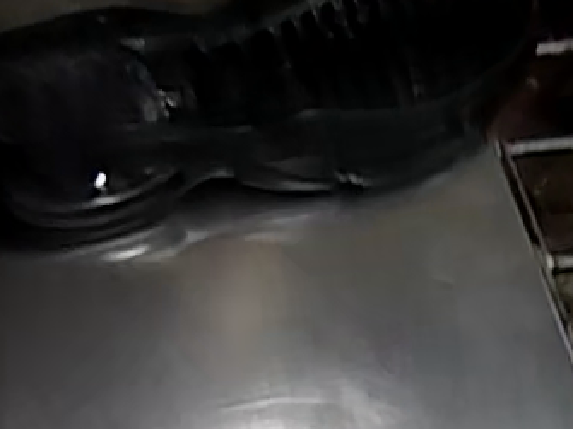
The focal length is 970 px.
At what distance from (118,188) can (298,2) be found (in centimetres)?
13.0

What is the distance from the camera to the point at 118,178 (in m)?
0.408

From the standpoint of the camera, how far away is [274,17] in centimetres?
46.1

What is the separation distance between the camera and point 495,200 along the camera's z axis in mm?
657

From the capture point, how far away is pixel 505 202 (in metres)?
0.655

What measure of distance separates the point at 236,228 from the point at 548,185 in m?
0.395

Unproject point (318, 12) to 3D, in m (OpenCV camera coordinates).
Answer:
(0.016, -0.099, 0.475)

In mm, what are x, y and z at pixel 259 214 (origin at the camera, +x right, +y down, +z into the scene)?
(-12, 0, 440)

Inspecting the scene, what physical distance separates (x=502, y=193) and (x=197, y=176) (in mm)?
300

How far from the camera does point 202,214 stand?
43.3 centimetres

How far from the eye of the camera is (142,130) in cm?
39.2

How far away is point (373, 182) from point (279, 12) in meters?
0.095

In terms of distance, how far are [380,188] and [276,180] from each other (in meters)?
0.048

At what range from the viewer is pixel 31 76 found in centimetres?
42.4

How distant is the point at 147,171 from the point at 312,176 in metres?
0.072

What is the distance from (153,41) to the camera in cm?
44.2

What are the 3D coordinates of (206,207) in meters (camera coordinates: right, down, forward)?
(-0.035, -0.003, 0.430)

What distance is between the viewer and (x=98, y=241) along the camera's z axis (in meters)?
0.420
